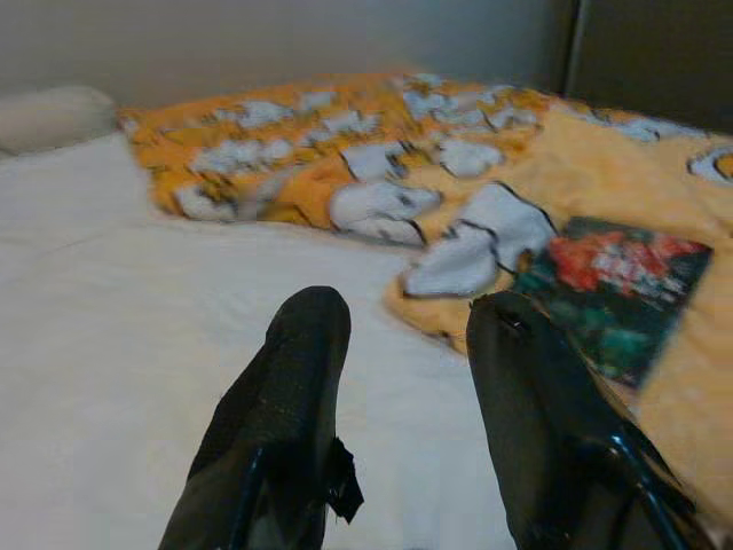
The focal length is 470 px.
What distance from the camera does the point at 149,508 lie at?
311 millimetres

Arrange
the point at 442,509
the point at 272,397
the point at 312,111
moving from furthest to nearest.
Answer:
the point at 312,111, the point at 442,509, the point at 272,397

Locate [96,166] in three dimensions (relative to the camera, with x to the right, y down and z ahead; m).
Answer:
(-0.508, -0.207, 0.864)

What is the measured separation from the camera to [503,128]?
853mm

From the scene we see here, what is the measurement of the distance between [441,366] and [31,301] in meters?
0.46

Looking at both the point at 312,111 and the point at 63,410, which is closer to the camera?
the point at 63,410

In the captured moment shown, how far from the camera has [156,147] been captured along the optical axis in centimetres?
90.3

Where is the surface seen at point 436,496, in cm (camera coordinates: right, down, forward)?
(4.5, 14.7, 31.4)

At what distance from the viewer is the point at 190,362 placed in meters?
0.42

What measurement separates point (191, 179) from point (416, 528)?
2.085ft

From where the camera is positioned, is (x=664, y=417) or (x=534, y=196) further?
(x=534, y=196)

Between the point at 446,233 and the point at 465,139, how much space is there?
307 millimetres

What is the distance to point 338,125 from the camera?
95.4 centimetres

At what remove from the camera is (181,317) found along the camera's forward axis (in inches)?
18.63

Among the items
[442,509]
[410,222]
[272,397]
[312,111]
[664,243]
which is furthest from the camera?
[312,111]

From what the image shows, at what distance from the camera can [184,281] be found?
1.735ft

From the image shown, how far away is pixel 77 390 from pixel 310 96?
0.95 m

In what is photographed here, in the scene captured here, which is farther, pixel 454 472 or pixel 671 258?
pixel 671 258

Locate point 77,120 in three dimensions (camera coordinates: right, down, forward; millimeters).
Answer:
(-632, -340, 1002)

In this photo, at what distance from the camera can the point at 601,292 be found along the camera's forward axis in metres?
0.42

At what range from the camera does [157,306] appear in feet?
1.62

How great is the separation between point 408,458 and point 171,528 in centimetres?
29.6

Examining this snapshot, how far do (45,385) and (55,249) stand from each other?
0.921 ft
